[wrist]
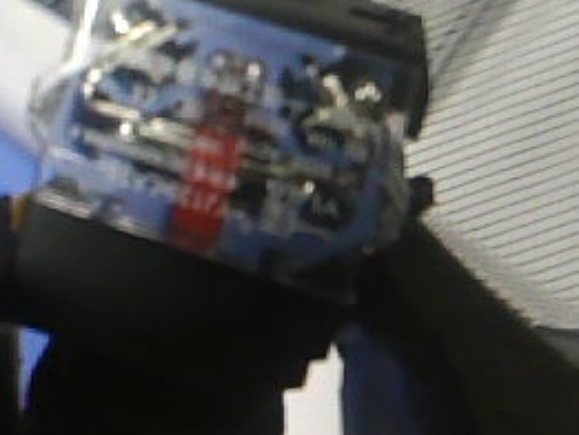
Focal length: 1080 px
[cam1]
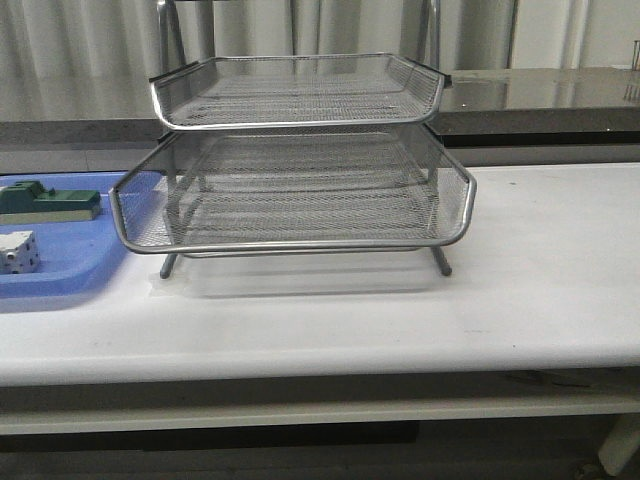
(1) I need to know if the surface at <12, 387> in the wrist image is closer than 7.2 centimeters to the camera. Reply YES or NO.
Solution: NO
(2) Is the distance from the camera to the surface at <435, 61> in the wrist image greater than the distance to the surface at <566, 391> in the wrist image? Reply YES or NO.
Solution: YES
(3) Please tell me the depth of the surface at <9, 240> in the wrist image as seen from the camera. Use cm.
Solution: ~11.3 centimeters
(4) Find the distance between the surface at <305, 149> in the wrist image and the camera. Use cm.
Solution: ~10.4 centimeters
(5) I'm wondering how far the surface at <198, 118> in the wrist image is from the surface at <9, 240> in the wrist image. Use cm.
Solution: ~2.5 centimeters
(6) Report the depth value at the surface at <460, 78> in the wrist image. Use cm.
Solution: ~42.2 centimeters
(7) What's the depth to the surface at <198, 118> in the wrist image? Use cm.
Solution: ~10.4 centimeters
